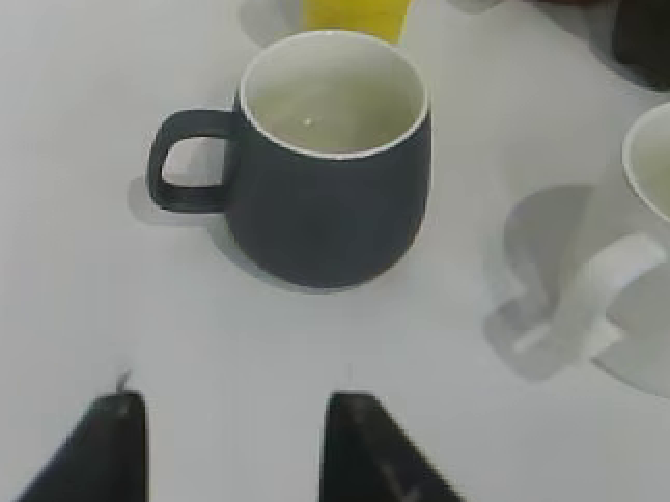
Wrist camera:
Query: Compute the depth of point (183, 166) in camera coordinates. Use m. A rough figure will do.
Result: 0.48
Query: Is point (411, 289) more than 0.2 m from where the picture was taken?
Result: Yes
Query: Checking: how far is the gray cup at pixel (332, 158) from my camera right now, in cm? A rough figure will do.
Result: 39
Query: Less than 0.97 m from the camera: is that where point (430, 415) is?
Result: Yes
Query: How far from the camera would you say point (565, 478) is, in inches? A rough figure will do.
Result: 16
